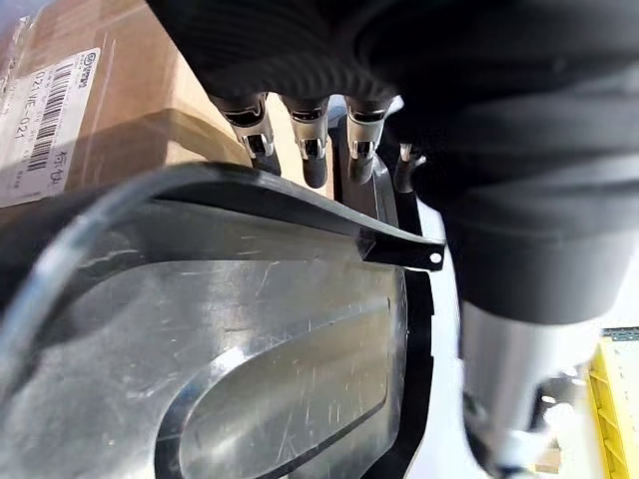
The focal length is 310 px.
- Work out how far pixel (34, 134) is from the camera's viewpoint.
a. 16.8 centimeters
b. 8.5 centimeters
- a
- Find the depth of pixel (7, 435).
a. 10.6 centimeters
b. 19.6 centimeters
- a
- I want to know how far pixel (209, 76) is from pixel (135, 392).
a. 12.8 centimeters
b. 24.5 centimeters
- a
